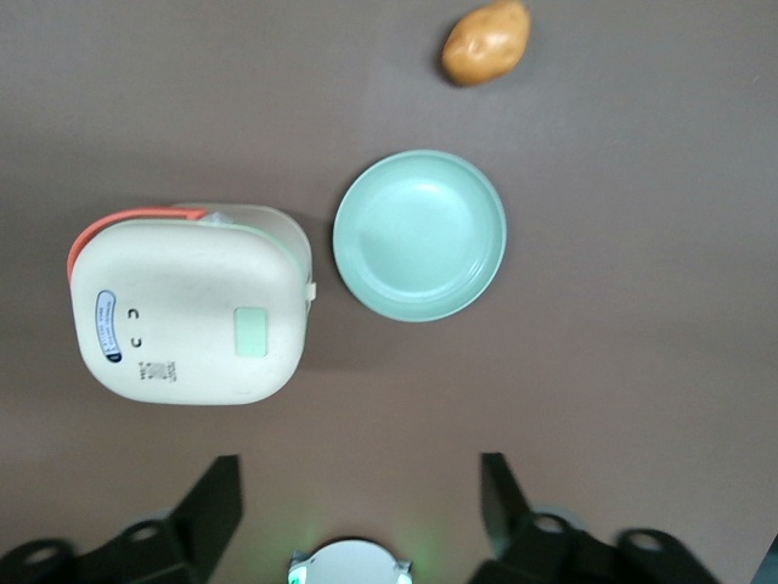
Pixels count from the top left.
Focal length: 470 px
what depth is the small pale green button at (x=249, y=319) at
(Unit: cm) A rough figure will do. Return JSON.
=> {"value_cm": 39}
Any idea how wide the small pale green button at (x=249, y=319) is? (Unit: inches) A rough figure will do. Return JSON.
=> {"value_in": 1}
